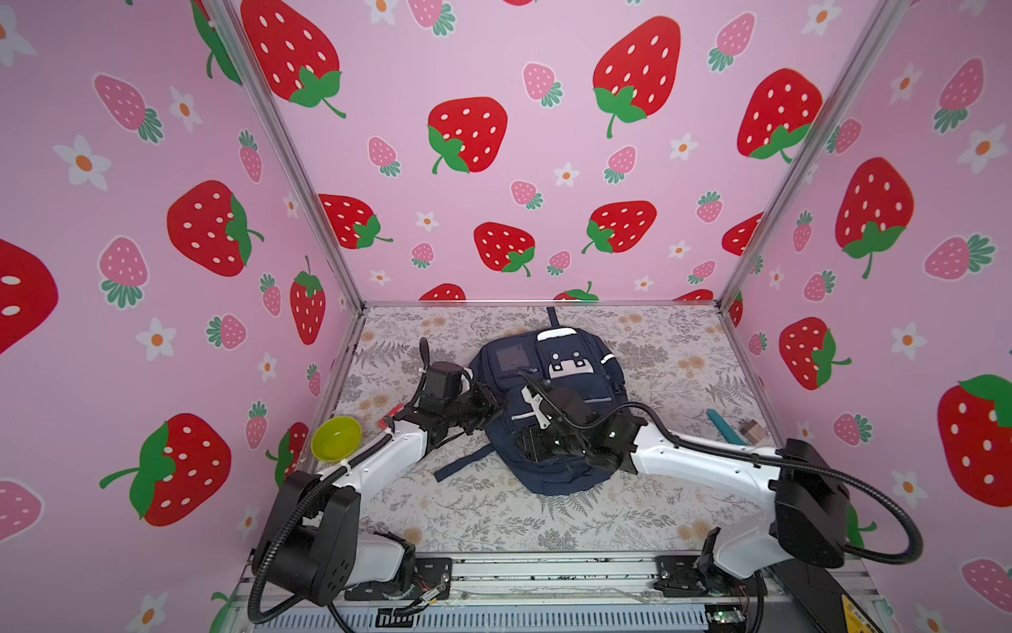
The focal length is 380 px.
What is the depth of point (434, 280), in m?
1.21
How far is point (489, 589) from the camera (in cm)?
74.8
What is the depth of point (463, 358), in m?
1.10
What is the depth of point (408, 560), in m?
0.66
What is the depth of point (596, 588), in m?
0.75
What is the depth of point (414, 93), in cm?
82.8
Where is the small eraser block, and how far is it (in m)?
(755, 432), 0.934 m
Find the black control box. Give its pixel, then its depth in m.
(816, 599), 0.710 m
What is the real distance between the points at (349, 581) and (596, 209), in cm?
95.6
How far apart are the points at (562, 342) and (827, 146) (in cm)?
75.3
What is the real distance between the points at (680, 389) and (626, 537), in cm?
42.2
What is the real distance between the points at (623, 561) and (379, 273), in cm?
101.3
